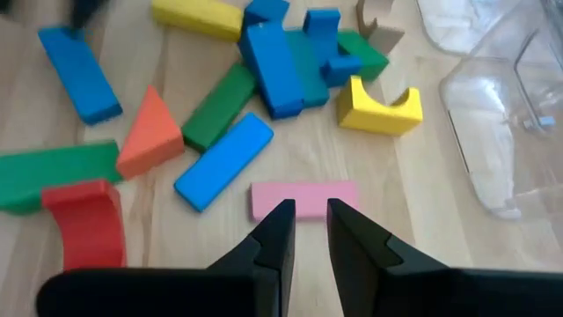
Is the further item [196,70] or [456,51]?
[456,51]

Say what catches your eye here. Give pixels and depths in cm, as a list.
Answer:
- pink block (303, 197): 19.8 cm

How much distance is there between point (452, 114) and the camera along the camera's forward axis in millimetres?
271

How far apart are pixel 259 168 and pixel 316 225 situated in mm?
59

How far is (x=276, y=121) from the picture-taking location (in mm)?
228

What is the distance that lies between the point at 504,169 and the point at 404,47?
0.150m

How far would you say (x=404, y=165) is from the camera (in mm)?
241

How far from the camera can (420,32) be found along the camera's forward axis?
1.004 feet

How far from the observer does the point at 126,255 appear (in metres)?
0.172

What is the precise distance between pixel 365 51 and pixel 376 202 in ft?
0.427

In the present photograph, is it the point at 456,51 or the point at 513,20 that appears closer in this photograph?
the point at 513,20

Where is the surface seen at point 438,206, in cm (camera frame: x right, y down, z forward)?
(12.6, 3.8, 23.4)

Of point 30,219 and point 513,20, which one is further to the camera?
point 513,20

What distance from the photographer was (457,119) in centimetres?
27.0

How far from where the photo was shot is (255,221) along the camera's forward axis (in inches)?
7.77

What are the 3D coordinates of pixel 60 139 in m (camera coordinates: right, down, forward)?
(-0.148, -0.013, 0.187)

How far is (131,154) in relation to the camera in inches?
6.58

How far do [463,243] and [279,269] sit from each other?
225 mm
